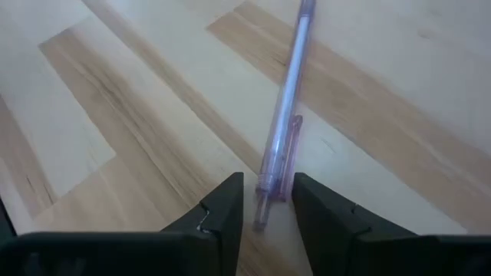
the purple pen seen at (285, 108) offset from gripper (L/R) ... 0.8 centimeters to the right.
tool-frame up/down offset to the purple pen seen at (285, 108) ... 2.8 centimeters up.
the purple pen seen at (285, 108) distance along gripper axis ... 2.0 centimeters.
